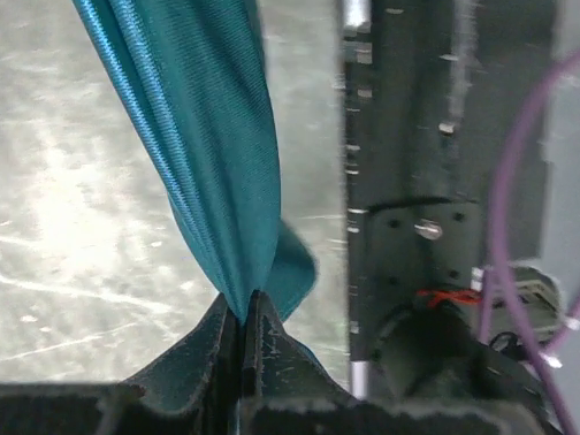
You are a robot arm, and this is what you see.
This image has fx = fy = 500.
Give me the direct distance from point x=291, y=130 to point x=355, y=315. Give it in inches. Number only.
Answer:
5.3
What depth would a depth sensor at the camera report for point x=491, y=146 (inches)? Number only.
Answer:
11.9
point x=291, y=130 or point x=355, y=315 nearer to camera
Answer:
point x=291, y=130
How far apart are point x=478, y=32 and point x=491, y=146 in real space, point to point (inches)? Number only.
Answer:
2.6
